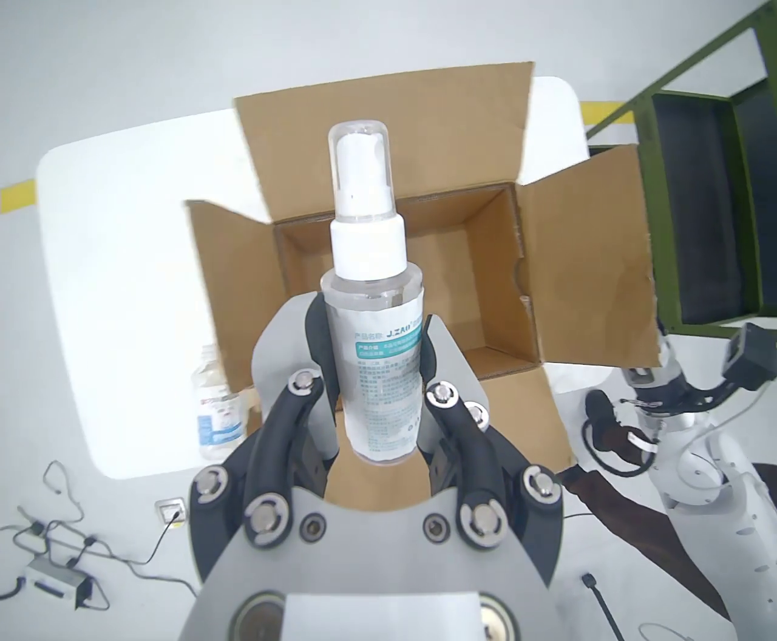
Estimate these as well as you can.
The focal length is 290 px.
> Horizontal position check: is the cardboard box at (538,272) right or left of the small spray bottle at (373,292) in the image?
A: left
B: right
B
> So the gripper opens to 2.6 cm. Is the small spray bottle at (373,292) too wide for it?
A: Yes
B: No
A
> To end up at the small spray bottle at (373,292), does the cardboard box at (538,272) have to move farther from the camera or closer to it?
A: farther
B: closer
B
